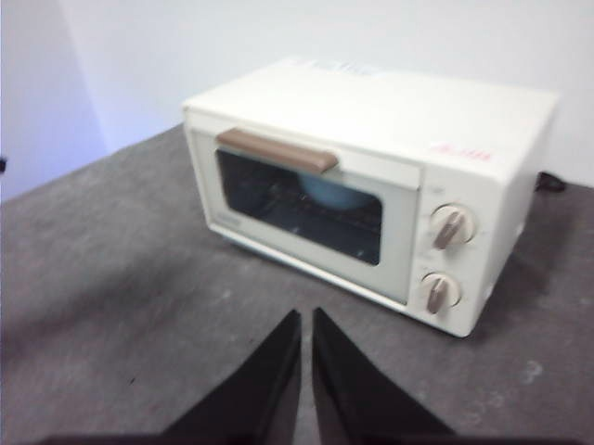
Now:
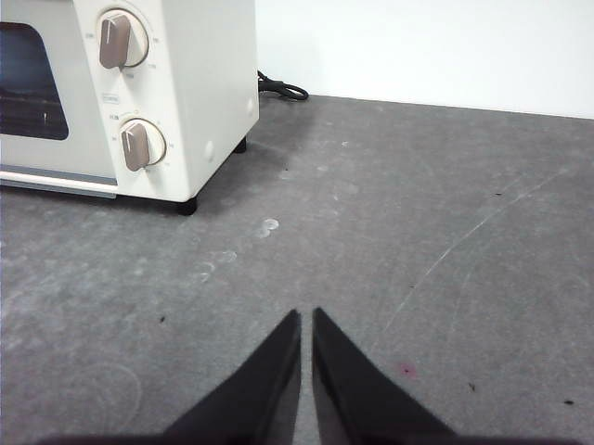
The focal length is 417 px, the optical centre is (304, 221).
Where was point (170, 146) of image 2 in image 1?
[465, 299]
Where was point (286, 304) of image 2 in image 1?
out of view
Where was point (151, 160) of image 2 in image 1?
[446, 306]
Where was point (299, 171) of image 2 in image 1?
[559, 299]
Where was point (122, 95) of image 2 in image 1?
[437, 257]
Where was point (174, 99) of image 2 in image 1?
[483, 272]
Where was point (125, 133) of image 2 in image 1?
[434, 290]
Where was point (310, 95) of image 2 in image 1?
[567, 185]
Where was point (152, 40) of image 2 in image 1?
[479, 232]
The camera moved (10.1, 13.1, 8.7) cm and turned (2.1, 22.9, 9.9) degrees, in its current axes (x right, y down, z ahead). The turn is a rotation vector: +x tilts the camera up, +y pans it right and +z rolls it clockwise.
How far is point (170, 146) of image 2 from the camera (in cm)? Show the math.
In image 1: (465, 299)
Lens distortion: small
With the camera's turn undone = (465, 299) rotated by (-2.1, -22.9, -9.9) degrees = (304, 296)
Parallax in y = 296 - 146 = 150 px
Pixels from centre = 296 - 221 = 75 px
Depth = (focal length · move down - pixels from centre · move ahead) / parallax = (417 · 13.1 - 75 · 8.7) / 150 = (5462.7 - 652.5) / 150 = 4810.2 / 150 = 32.1 cm
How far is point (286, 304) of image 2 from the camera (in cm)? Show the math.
In image 1: out of view, so can't triangulate
Depth by eye ≈ 29.1 cm
